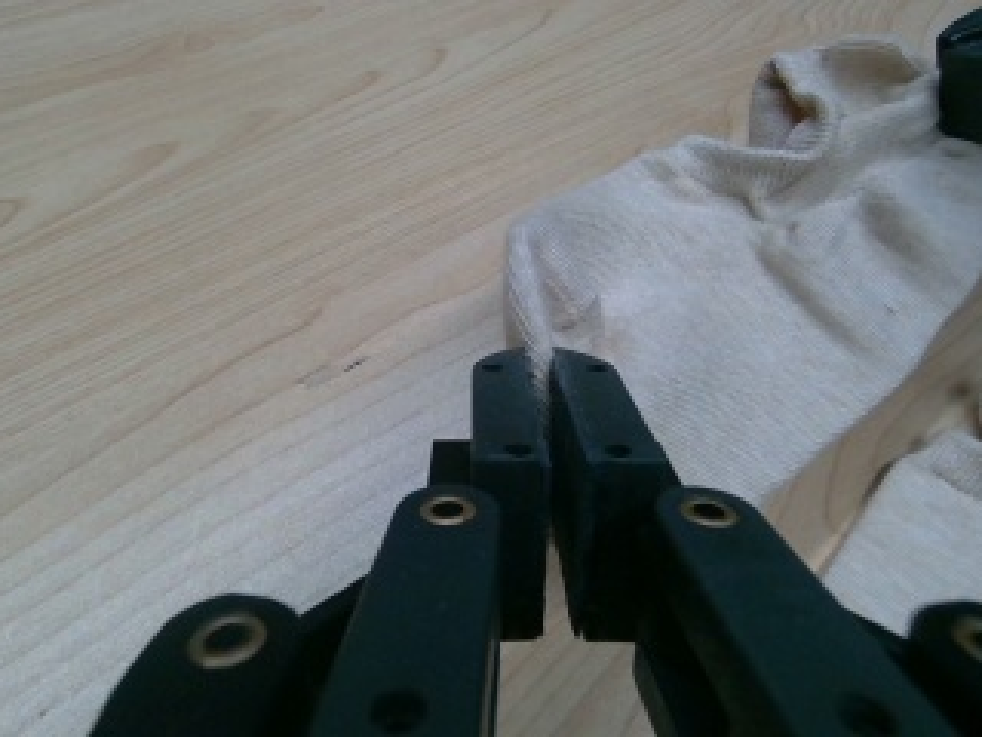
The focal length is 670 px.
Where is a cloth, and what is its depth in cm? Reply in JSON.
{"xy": [756, 268], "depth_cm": 15.3}
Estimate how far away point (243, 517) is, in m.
0.15
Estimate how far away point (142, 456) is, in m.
0.15
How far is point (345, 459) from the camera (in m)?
0.16
